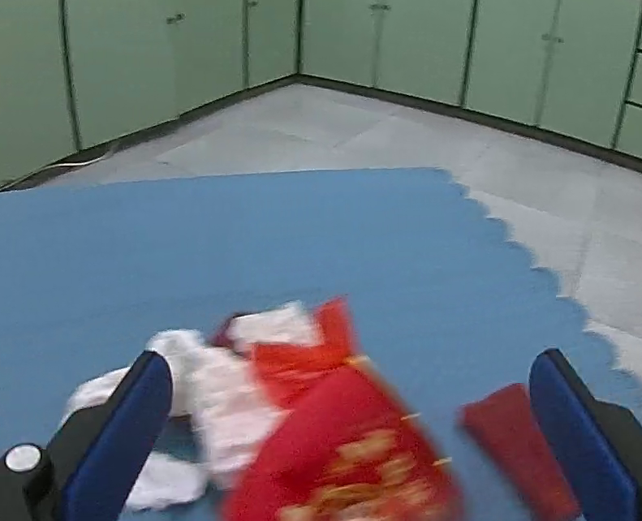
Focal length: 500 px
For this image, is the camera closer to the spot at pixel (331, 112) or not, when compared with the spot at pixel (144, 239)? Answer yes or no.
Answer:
no
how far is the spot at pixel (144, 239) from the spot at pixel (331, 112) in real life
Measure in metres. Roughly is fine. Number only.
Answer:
2.0
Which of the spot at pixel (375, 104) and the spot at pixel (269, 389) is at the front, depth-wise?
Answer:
spot at pixel (269, 389)
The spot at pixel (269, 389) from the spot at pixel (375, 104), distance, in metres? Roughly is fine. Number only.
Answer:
2.3
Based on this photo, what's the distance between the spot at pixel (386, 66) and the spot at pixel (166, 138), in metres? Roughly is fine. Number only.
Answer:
1.1
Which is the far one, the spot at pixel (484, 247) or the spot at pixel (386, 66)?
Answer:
spot at pixel (386, 66)
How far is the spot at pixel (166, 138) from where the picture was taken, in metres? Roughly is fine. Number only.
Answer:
1.9
